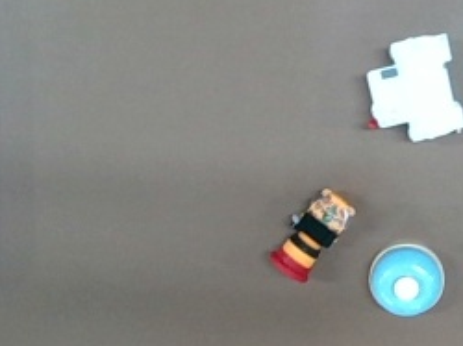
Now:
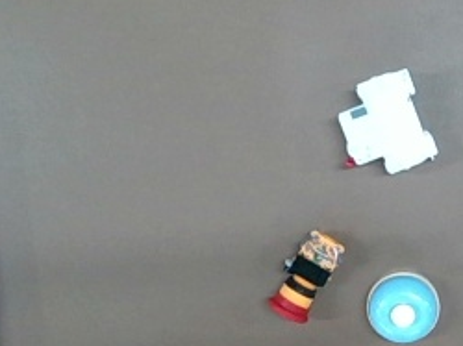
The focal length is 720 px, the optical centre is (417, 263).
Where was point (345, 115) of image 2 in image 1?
[374, 74]
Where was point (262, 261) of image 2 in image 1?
[268, 213]
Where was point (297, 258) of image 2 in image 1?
[305, 215]
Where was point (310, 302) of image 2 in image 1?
[312, 262]
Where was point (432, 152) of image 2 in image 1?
[459, 125]
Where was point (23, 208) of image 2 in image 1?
[26, 124]
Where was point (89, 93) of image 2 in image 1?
[109, 13]
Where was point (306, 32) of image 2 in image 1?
out of view
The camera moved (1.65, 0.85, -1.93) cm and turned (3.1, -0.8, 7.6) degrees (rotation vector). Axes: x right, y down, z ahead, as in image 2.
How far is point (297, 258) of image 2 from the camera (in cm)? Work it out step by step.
In image 1: (305, 215)
Lens distortion: small
Without the rotation = (305, 215) rotated by (-3.1, 0.8, -7.6) degrees = (313, 268)
Disparity in x = 313 - 297 = 16 px
Pixels from centre = 313 - 417 = -104 px
Depth = (focal length × move right - pixels from centre × move ahead) / disparity = (720 × 1.65 - (-104) × (-1.93)) / 16 = (1188 - 200.72) / 16 = 987.28 / 16 = 61.7 cm
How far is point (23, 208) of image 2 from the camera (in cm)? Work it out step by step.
In image 1: (26, 124)
Lens distortion: small
Without the rotation = (26, 124) rotated by (-3.1, 0.8, -7.6) degrees = (29, 216)
Disparity in y = 216 - 208 = 8 px, too small to triangulate
Estimated depth ≈ 62.3 cm
